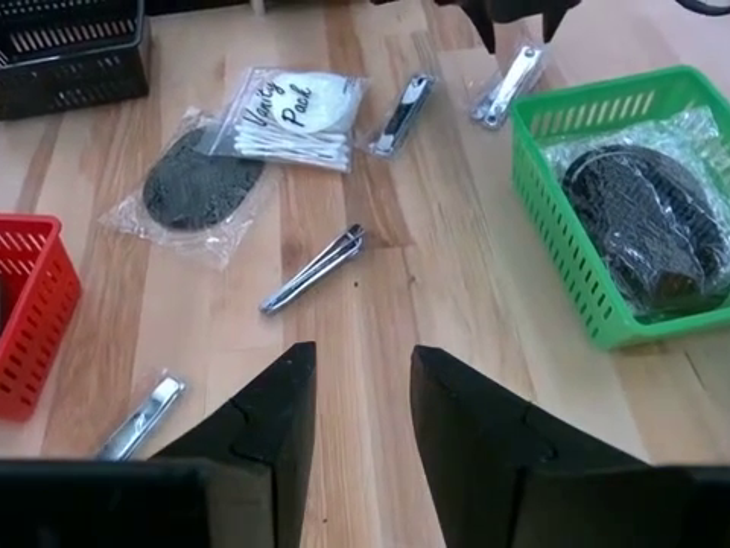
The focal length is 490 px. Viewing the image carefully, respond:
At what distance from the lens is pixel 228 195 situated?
1.080 feet

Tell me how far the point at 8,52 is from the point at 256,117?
0.868ft

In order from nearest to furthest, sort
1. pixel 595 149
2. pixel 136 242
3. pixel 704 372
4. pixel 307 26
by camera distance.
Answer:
pixel 704 372 < pixel 595 149 < pixel 136 242 < pixel 307 26

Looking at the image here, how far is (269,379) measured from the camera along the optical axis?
0.083 m

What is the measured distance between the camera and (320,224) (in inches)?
12.67

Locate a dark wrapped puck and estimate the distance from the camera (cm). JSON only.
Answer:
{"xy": [644, 221], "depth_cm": 26.9}

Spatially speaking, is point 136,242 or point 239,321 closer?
point 239,321

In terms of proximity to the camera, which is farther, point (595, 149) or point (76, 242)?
point (76, 242)

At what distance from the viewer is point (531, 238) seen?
0.314 meters

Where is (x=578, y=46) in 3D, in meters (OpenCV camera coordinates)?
(0.168, -0.180, 0.407)

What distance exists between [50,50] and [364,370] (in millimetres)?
413

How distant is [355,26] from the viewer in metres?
0.431

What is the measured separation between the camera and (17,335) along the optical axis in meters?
0.229

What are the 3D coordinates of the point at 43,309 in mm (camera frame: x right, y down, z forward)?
(-176, 20, 252)

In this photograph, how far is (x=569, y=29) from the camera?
419 mm

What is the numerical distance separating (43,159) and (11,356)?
0.198m

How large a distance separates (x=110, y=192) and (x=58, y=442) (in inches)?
6.89

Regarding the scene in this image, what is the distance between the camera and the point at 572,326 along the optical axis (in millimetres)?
284
